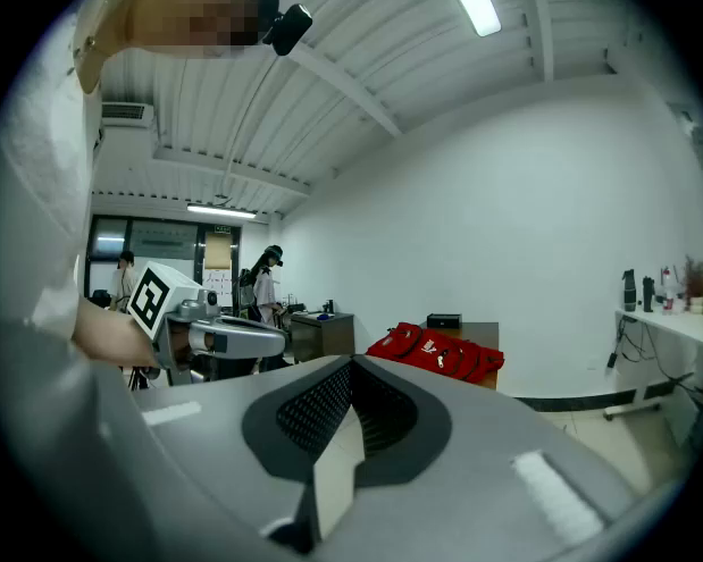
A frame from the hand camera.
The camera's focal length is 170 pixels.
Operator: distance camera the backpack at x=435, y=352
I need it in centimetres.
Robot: About 60.0 centimetres.
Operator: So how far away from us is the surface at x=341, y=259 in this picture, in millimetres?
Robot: About 2243 millimetres.
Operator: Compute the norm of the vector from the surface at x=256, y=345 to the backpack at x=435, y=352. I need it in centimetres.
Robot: About 64.6 centimetres.
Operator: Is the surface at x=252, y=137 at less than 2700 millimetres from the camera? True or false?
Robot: True.
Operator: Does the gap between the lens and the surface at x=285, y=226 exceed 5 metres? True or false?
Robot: False.
